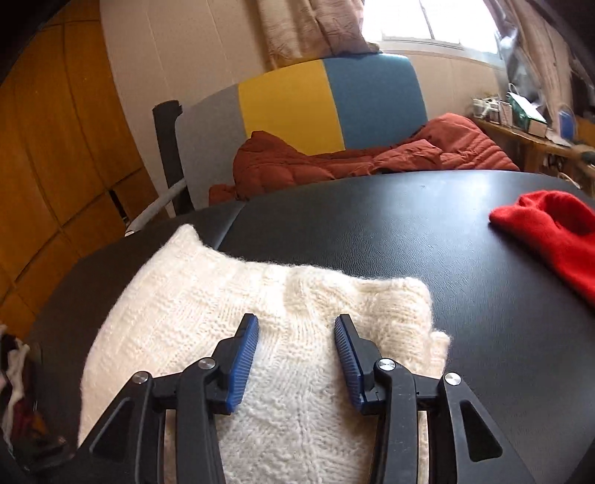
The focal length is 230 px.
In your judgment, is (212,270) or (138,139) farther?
(138,139)

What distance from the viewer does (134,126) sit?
102.0 cm

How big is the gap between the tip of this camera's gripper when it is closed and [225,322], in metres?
0.046

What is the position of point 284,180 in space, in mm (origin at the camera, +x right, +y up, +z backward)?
(-35, 202, -574)

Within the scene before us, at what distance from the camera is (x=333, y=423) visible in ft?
0.245

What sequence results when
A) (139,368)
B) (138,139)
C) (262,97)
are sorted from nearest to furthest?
(139,368) → (262,97) → (138,139)

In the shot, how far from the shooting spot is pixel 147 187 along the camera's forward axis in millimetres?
1248

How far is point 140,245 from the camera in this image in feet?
1.444

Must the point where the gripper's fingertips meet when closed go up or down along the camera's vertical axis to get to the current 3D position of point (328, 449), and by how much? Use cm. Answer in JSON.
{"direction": "down", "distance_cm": 3.9}

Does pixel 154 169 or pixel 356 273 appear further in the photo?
pixel 154 169

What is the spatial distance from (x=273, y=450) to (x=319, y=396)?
0.105 ft

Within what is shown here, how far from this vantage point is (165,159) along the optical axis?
102.7 cm

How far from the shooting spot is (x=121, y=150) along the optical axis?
99.1cm

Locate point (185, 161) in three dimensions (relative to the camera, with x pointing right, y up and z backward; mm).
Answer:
(-541, 464, -935)

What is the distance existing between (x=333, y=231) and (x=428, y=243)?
0.376 feet

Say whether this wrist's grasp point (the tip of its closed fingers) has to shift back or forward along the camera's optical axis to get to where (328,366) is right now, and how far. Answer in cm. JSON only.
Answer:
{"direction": "back", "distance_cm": 3.2}

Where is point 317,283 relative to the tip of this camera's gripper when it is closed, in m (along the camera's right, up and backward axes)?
(0.011, 0.021, -0.013)

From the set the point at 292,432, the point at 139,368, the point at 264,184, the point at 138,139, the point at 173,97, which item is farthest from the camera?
the point at 138,139

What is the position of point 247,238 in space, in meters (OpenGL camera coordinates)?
(-0.070, 0.028, -0.319)

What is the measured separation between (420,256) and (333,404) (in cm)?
17.4

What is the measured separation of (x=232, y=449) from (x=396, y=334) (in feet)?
0.295

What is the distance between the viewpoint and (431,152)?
37.6 centimetres

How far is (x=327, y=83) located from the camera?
69.6 centimetres

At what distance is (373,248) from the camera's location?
23.3cm

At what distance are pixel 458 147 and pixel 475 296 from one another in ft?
1.686

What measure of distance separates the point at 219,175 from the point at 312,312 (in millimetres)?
973

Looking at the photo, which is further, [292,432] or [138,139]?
[138,139]
